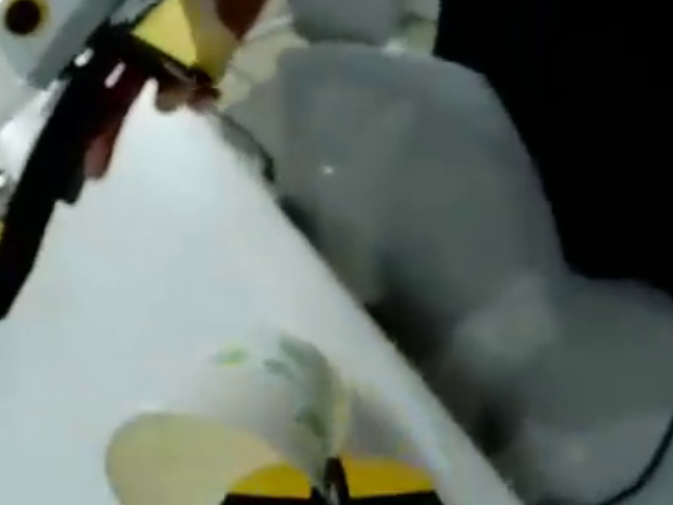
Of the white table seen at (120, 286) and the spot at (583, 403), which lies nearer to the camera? the spot at (583, 403)
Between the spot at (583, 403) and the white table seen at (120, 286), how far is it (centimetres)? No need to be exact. 45 centimetres
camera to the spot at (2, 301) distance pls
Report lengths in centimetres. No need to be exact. 13 centimetres
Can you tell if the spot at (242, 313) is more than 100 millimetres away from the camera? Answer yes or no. yes
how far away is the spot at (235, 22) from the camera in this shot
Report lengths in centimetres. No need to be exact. 20 centimetres
